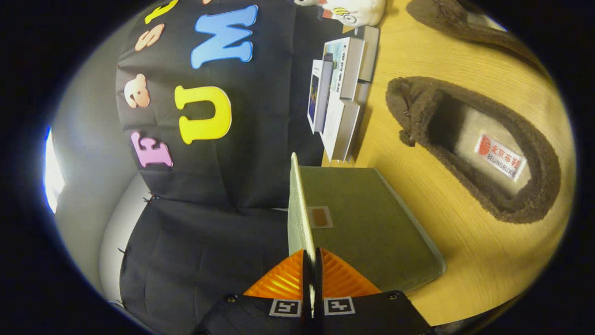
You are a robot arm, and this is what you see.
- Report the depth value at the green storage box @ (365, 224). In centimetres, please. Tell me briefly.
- About 18.7 cm from the camera.
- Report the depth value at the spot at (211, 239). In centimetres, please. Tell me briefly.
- About 83.0 cm from the camera.
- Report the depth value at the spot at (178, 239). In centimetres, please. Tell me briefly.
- About 78.4 cm from the camera.
